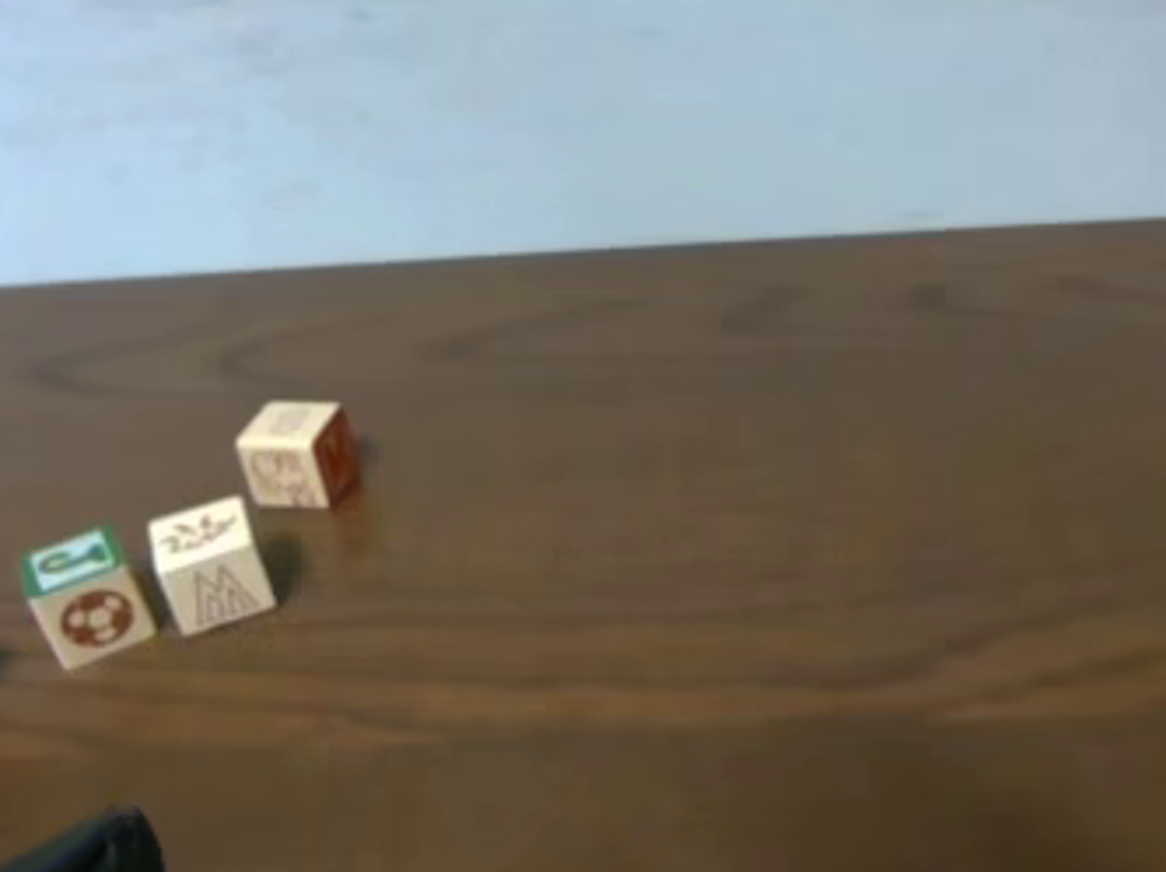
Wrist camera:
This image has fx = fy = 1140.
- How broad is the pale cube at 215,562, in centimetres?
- Around 3.1 centimetres, I'd say.
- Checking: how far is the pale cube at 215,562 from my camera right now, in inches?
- Looks like 14.1 inches.
